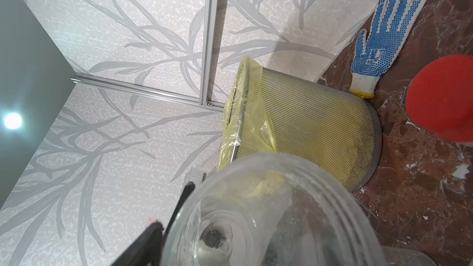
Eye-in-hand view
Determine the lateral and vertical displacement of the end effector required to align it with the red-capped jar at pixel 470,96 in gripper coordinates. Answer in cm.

Shift 18.2 centimetres to the right and 3.0 centimetres up.

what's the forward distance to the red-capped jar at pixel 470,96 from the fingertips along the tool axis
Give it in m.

It's 0.088 metres.

